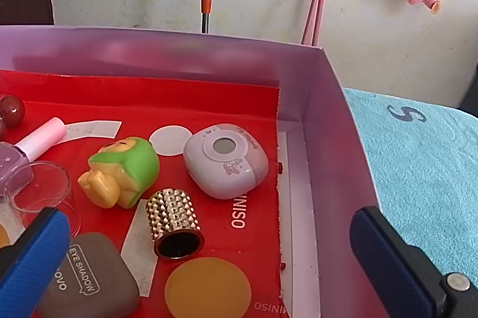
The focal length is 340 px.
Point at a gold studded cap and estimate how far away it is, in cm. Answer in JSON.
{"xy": [177, 221], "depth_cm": 15.5}
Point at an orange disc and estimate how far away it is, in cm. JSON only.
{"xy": [208, 293], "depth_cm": 13.1}
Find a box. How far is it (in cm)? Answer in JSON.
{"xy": [341, 172], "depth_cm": 15.9}
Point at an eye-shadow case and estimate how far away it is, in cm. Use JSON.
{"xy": [89, 288], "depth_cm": 12.8}
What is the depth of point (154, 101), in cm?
26.6
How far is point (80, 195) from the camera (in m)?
0.198
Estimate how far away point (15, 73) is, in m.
0.266
